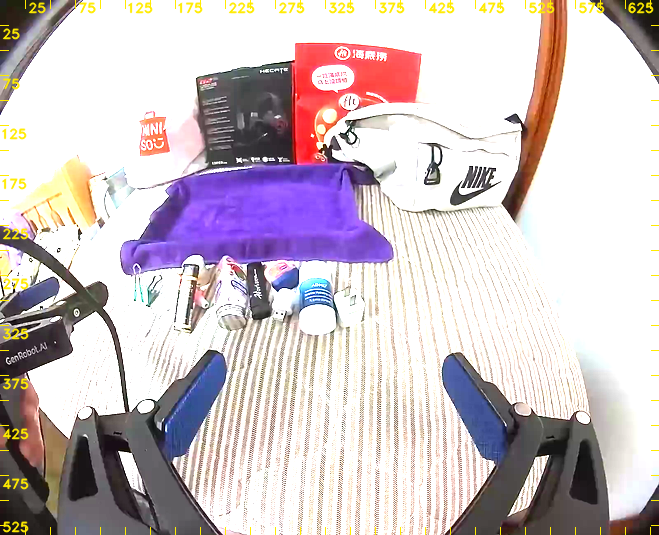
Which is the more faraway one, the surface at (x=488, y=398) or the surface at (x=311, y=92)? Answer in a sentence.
I'd go with the surface at (x=311, y=92).
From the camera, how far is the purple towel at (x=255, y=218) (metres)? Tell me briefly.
About 0.374 meters from the camera.
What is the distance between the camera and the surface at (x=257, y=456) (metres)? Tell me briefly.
Maybe 0.174 meters.
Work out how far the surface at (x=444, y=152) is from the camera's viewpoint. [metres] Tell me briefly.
Close to 0.328 meters.
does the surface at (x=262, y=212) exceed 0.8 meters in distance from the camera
No
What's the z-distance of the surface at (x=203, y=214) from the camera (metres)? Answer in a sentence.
The surface at (x=203, y=214) sits about 0.382 meters away.
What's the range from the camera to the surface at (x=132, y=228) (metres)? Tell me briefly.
Estimated at 0.375 meters.
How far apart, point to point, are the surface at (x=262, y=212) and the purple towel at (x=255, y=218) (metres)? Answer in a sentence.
My estimate is 0.019 meters.
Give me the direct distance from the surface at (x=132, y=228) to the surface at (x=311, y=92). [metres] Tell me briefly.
Around 0.431 meters.
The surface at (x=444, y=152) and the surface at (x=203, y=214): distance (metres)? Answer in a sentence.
That's roughly 0.405 meters.
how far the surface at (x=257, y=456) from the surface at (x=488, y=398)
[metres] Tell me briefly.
Close to 0.196 meters.
